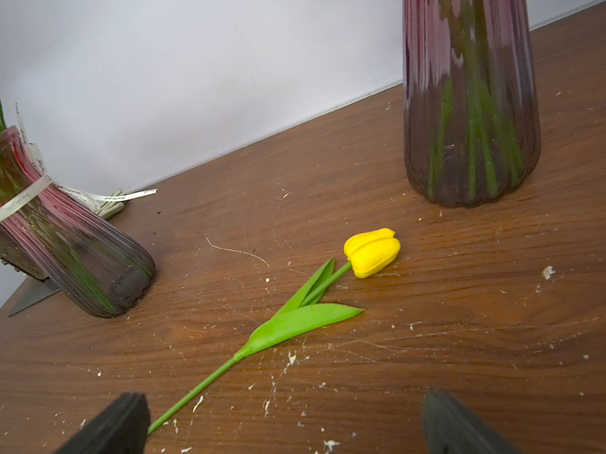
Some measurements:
left or right for the yellow tulip at column 372, row 248 right
How far ahead along the tool axis is the yellow tulip at column 372, row 248 from the TCP (inches)? Number only. 6.2
